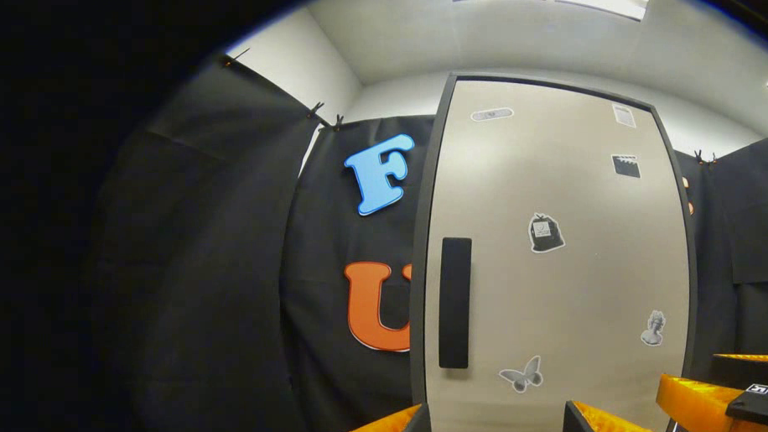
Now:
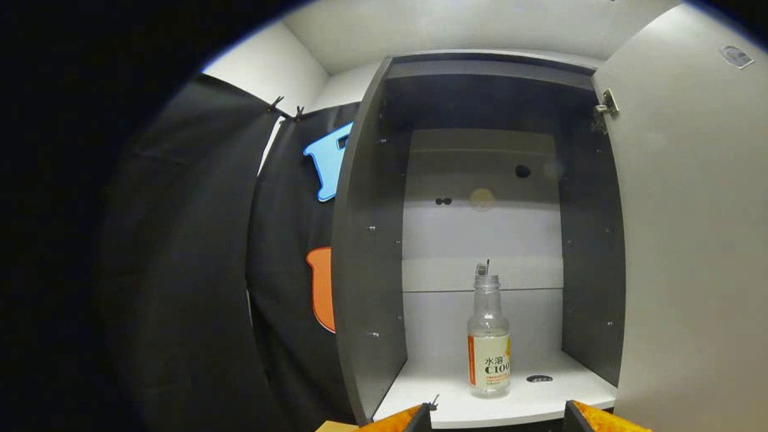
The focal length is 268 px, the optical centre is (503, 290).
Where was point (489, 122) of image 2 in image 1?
hidden
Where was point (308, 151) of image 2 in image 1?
[349, 162]
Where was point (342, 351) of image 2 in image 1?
[413, 366]
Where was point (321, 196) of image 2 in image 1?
[362, 210]
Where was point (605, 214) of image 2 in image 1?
hidden
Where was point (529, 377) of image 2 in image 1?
hidden
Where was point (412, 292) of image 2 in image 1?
hidden
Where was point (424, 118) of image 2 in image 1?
hidden
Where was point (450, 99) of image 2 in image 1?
hidden
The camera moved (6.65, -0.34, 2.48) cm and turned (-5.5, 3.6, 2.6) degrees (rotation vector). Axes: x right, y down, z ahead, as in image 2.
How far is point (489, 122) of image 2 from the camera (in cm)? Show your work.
Same point in image 1: hidden, so can't triangulate
Depth ≈ 49.7 cm
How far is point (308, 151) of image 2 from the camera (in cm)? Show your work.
Same point in image 1: (349, 162)
Lens distortion: too large to triangulate
Depth ≈ 63.6 cm
